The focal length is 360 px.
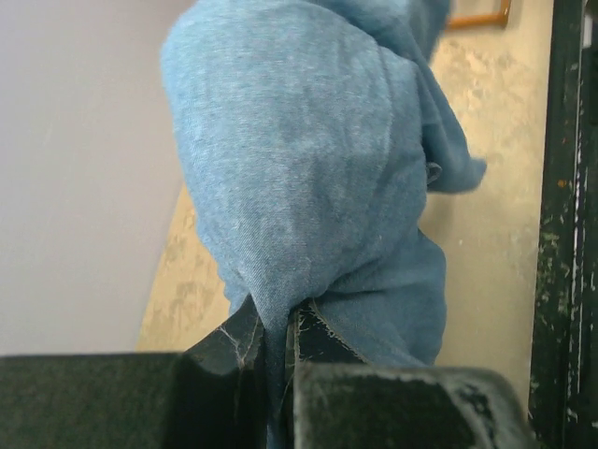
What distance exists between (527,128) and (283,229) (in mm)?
569

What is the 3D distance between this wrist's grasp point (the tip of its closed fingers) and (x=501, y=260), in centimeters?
45.1

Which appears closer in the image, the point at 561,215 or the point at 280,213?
the point at 280,213

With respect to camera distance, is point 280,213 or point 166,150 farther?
point 166,150

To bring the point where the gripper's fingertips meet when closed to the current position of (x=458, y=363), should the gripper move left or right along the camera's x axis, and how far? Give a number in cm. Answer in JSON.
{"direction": "right", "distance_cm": 2.2}

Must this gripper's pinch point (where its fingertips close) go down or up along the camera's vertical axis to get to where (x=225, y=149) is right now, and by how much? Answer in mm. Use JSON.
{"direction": "up", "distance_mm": 47}

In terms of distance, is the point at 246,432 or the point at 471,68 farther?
the point at 471,68

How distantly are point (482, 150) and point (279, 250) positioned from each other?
0.549m

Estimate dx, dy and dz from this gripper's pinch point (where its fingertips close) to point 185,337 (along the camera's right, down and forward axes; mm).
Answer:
(-221, 187, 554)

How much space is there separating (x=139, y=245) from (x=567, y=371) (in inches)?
29.57

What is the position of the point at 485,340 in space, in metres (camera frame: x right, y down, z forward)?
(0.242, 0.149, 0.480)

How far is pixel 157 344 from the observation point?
72.9cm

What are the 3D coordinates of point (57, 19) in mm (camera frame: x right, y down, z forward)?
(-409, -346, 596)

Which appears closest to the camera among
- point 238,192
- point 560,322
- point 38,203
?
point 238,192

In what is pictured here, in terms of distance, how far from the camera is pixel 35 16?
570 mm

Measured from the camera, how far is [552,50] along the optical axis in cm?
54.9

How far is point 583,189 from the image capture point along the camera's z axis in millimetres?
479

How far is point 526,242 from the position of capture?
492mm

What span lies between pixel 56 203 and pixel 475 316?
690 millimetres

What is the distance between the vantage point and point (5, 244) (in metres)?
0.557

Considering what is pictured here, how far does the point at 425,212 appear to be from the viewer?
22.29 inches

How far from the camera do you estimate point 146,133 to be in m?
0.755

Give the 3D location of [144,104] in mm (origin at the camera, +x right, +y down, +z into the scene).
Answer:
(-330, -255, 747)

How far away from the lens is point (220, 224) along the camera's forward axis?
0.103 m

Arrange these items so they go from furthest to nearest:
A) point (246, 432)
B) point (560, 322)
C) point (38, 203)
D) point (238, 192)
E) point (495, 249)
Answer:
1. point (38, 203)
2. point (495, 249)
3. point (560, 322)
4. point (238, 192)
5. point (246, 432)

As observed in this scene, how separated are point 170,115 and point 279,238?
0.800 m

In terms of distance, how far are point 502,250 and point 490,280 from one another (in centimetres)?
4.5
